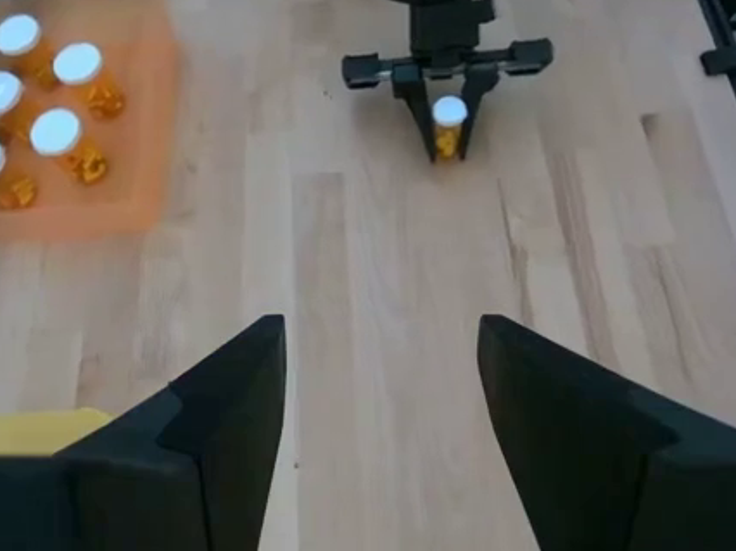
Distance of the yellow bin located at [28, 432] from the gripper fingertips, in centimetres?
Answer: Distance is 39.8 cm.
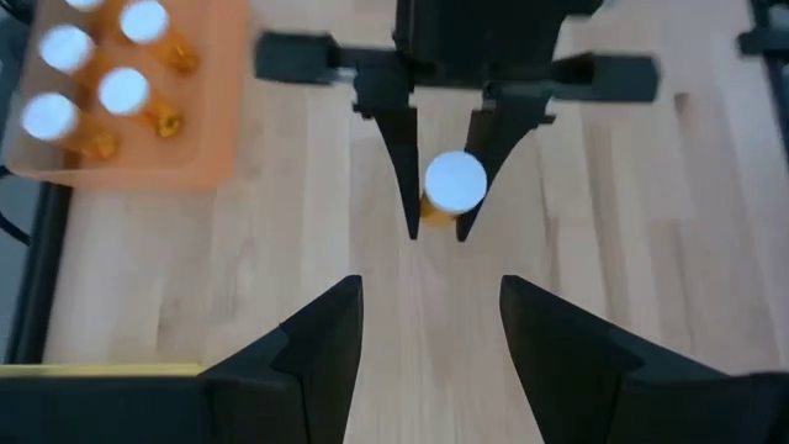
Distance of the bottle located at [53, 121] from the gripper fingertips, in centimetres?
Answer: Distance is 43.0 cm.
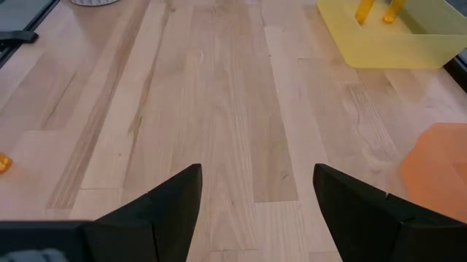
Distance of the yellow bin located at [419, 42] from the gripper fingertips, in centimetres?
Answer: Distance is 38.9 cm.
